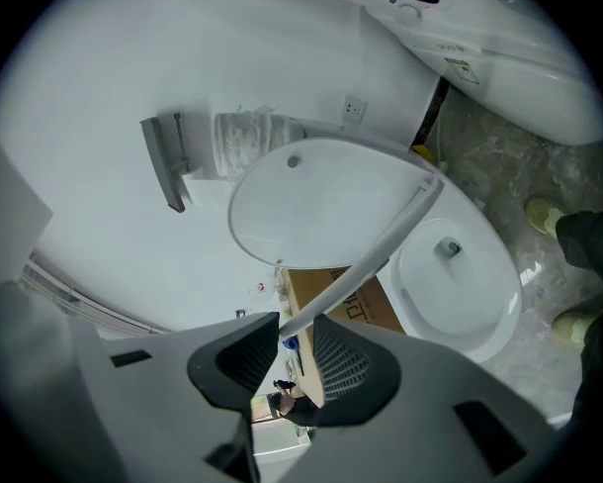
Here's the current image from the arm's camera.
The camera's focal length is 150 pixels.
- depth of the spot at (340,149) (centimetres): 18.9
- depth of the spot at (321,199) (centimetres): 25.7
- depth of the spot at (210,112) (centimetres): 28.6
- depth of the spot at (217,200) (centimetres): 43.5
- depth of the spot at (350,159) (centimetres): 20.4
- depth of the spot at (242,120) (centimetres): 17.0
